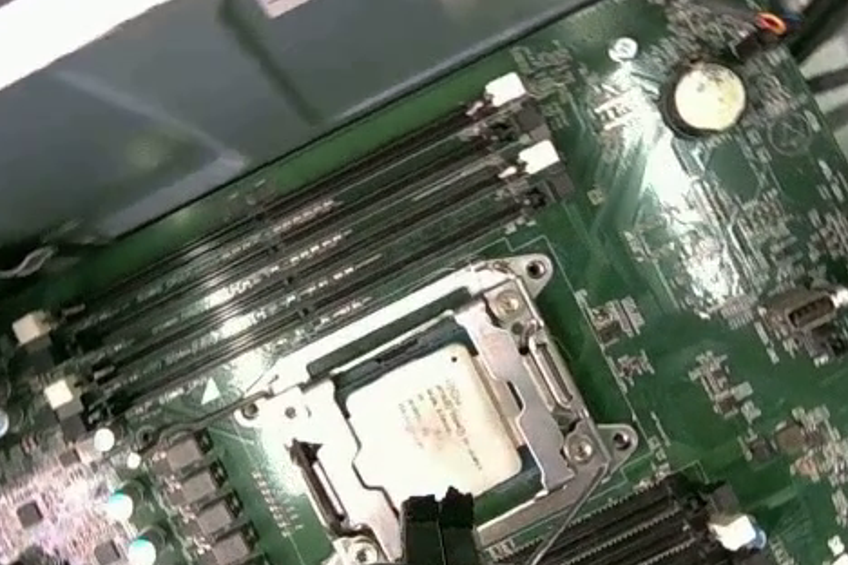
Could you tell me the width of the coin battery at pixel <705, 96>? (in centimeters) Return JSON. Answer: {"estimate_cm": 2.4}
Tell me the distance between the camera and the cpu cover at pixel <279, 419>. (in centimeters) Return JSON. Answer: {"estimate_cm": 21.0}
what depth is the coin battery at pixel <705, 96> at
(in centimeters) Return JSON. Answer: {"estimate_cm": 20.5}
